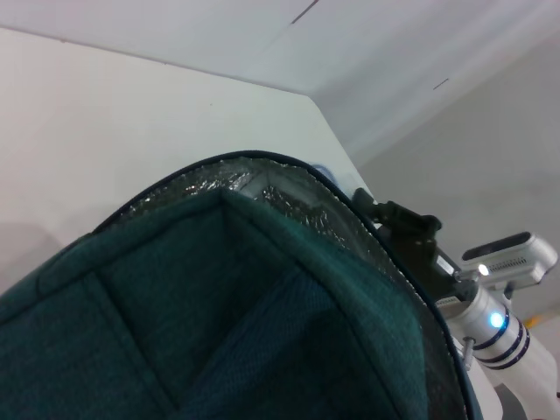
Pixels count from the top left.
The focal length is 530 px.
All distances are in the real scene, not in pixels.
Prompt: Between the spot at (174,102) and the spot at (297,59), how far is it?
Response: 240mm

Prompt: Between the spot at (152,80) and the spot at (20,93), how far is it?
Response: 163mm

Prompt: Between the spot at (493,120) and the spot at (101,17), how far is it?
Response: 1253mm

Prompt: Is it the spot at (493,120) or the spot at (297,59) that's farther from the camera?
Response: the spot at (493,120)

